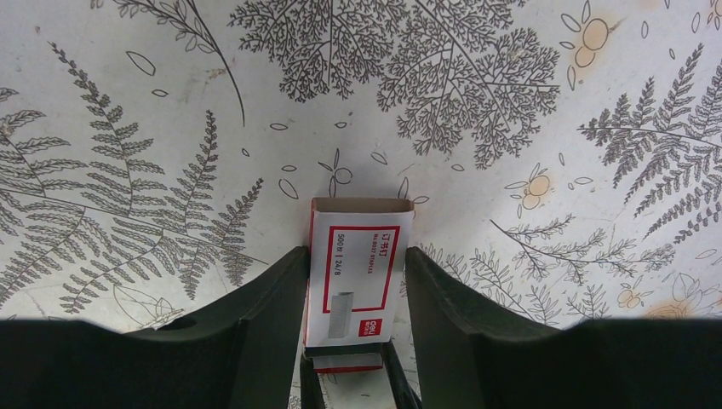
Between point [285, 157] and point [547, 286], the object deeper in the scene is point [547, 286].
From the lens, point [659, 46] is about 13.8 cm away.
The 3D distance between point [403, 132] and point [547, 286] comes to 11.9 cm.
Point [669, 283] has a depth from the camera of 20.7 cm.
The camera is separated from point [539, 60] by 13.1 cm.
